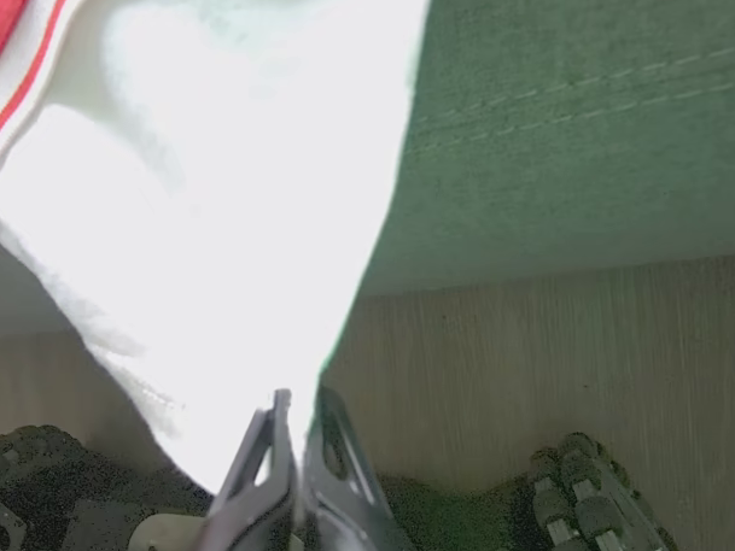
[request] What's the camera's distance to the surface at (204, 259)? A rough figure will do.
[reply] 13 cm
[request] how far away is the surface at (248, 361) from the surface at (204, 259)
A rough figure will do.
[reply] 3 cm
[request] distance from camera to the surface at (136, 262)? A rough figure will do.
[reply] 14 cm
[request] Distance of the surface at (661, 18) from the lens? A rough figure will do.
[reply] 13 cm
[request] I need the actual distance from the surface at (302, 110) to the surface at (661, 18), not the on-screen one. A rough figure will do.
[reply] 7 cm
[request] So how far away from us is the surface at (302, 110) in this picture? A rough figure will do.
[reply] 13 cm
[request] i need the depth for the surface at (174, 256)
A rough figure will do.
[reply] 14 cm
